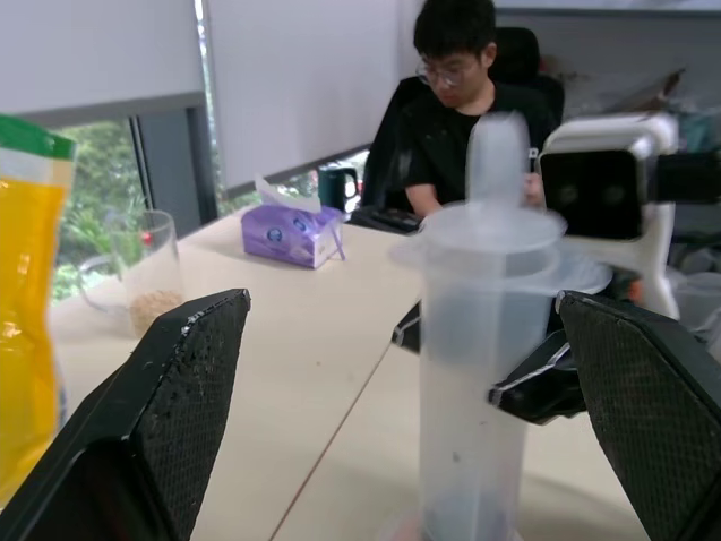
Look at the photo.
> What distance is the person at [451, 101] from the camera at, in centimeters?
106.3 centimeters
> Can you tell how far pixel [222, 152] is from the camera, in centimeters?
96.0 centimeters
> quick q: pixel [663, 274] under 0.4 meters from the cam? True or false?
true
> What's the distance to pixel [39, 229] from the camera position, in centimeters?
25.4 centimeters
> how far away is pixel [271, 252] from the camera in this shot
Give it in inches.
24.5 inches
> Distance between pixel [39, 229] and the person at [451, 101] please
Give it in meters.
0.980 meters
